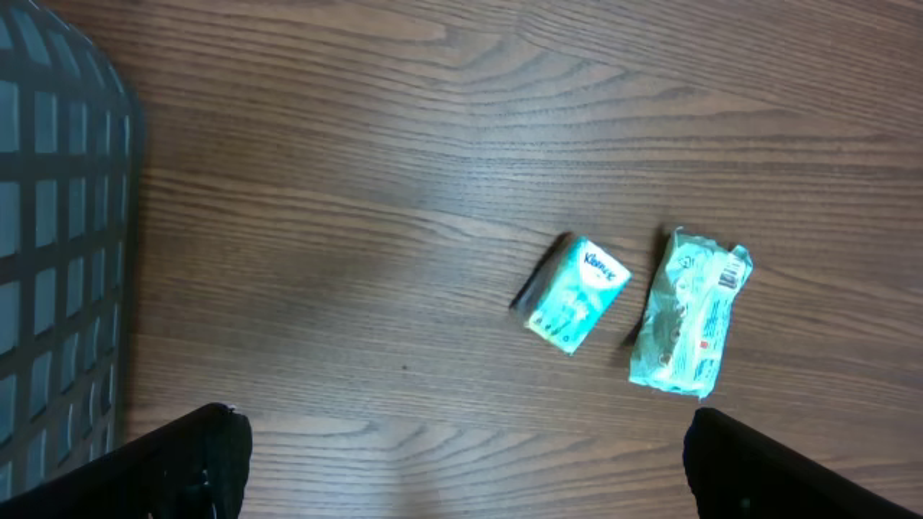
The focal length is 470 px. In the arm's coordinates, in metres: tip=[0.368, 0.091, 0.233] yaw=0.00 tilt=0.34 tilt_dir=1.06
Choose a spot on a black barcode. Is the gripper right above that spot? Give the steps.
Black barcode: pixel (729, 278)
Where the gripper would land: (404, 252)
Error right in the image ≈ 0.240 m
Error up in the image ≈ -0.020 m
Image right, in the arm's axes = (cos(yaw), sin(yaw)) = (cos(0.00), sin(0.00)) = (1.000, 0.000)
Image up, in the arm's axes = (-sin(yaw), cos(yaw)) = (0.000, 1.000)
Move = error right × image right + error up × image up = 0.240 × (1.000, 0.000) + (-0.020) × (0.000, 1.000) = (0.240, -0.020) m
New position = tip + move = (0.368, 0.091) + (0.240, -0.020) = (0.608, 0.071) m
Distance to move = √(0.240² + (-0.020)²) = 0.241 m
Lined up (within 0.02 m)? 0.241 ≥ 0.02, so no
